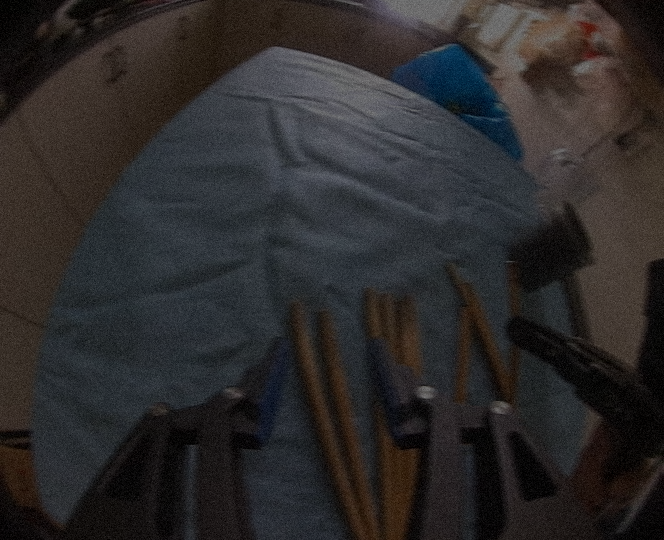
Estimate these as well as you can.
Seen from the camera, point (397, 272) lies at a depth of 19.5 centimetres.
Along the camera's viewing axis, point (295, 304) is 15.7 centimetres out.
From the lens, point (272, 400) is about 8.0 centimetres away.
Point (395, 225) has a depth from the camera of 21.3 centimetres.
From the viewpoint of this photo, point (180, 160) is 17.4 centimetres away.
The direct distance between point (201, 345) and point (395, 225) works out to 17.7 centimetres.
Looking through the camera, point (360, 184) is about 22.0 centimetres away.
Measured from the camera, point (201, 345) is 13.3 centimetres away.
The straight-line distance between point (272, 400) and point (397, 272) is 14.4 centimetres.
